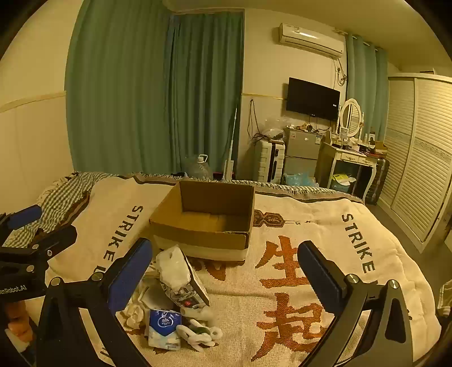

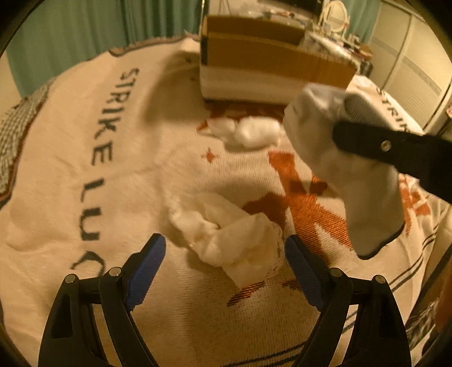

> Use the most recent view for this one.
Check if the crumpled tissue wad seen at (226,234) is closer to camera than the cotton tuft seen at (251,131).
Yes
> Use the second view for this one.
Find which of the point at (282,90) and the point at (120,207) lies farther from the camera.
The point at (282,90)
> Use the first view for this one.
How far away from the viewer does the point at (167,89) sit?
1.849m
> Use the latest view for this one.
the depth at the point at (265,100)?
0.205m
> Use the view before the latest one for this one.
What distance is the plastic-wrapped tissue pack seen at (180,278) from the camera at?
0.225m
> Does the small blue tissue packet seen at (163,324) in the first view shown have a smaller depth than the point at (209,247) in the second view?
No
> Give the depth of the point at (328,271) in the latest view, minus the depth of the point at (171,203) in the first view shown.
-0.385m
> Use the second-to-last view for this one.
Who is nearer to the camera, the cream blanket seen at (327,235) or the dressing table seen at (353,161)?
The cream blanket
